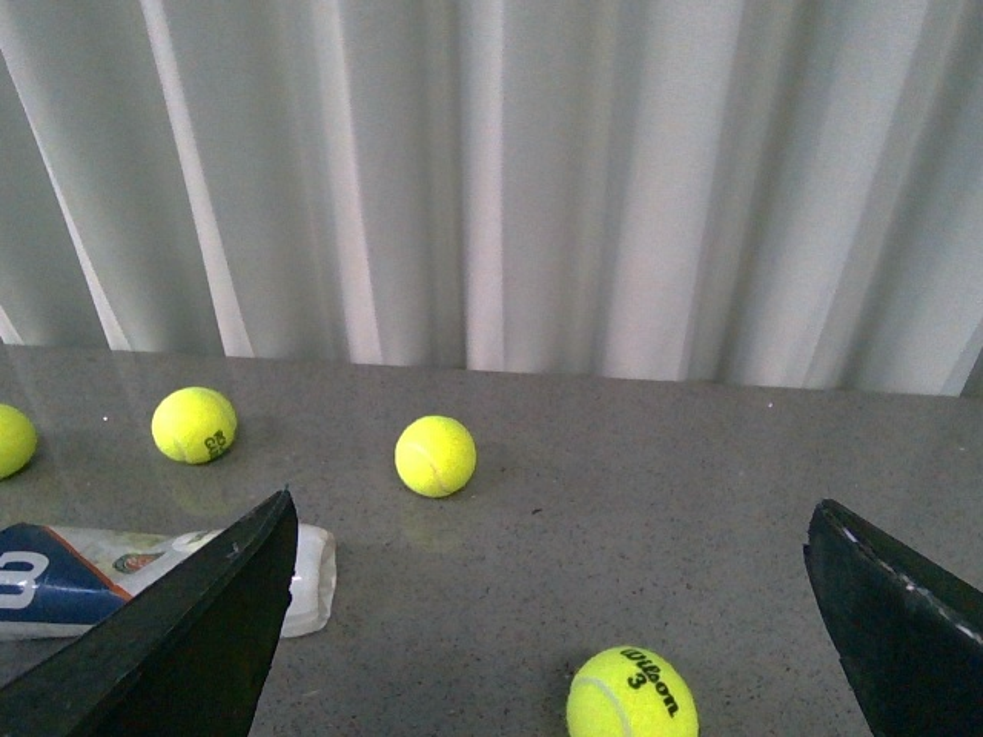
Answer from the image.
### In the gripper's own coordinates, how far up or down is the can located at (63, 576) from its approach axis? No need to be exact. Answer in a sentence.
The gripper should go 0.21 meters down.

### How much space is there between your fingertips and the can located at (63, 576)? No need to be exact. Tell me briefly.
My estimate: 0.38 meters.

